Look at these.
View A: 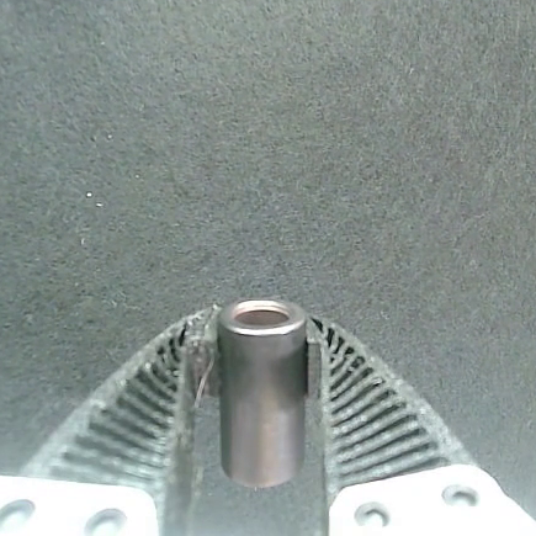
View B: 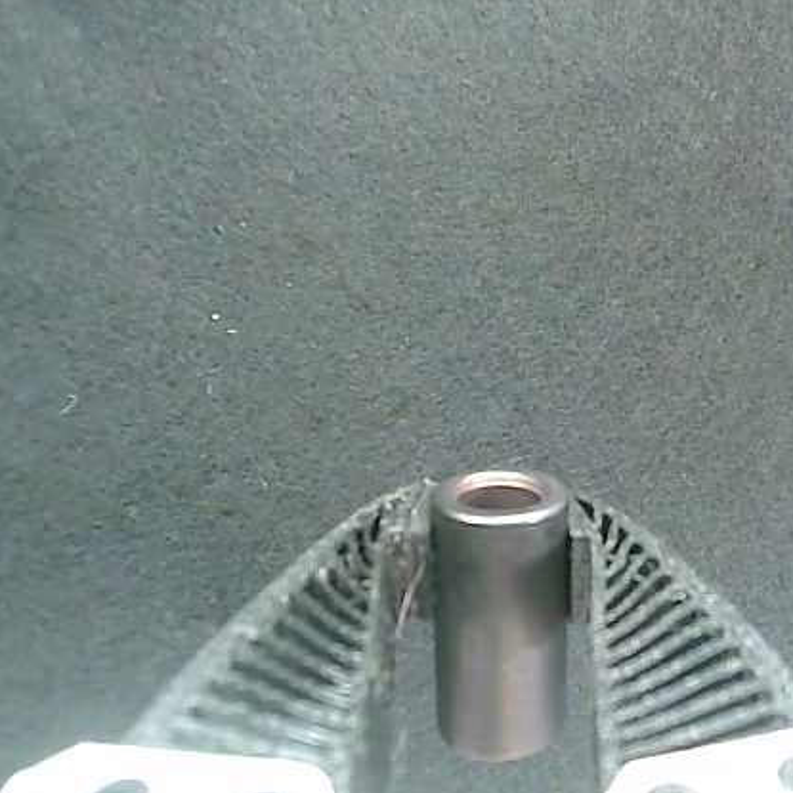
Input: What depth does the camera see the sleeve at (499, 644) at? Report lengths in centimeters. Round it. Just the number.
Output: 12
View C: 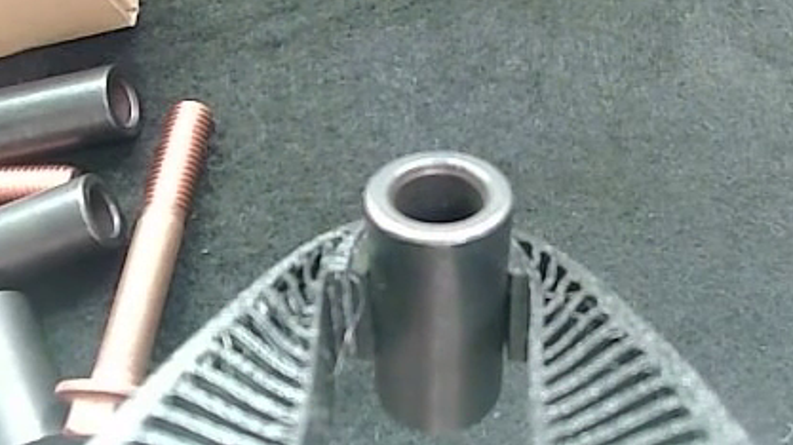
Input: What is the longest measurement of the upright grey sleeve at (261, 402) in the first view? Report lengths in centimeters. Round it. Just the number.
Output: 4
